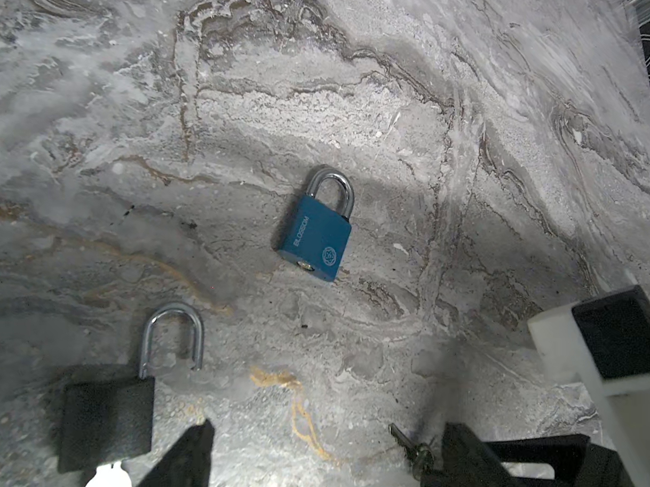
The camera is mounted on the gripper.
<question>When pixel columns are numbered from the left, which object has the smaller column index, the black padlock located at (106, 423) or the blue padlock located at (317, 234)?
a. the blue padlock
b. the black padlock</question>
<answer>b</answer>
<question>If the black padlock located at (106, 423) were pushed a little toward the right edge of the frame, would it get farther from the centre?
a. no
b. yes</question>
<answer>a</answer>
